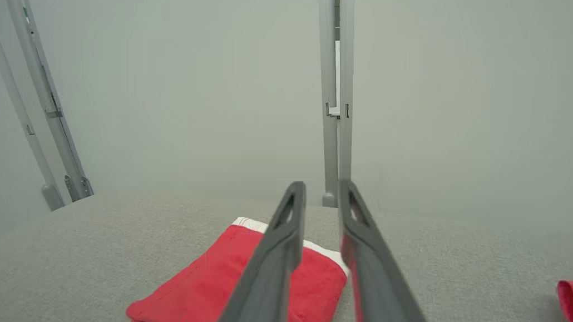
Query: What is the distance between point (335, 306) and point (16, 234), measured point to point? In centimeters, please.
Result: 56.9cm
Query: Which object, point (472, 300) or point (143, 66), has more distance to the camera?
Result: Point (143, 66)
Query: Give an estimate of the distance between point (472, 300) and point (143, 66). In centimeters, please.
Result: 99.6cm
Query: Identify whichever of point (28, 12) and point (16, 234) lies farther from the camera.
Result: Point (28, 12)
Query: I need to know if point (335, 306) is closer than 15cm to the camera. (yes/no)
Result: No
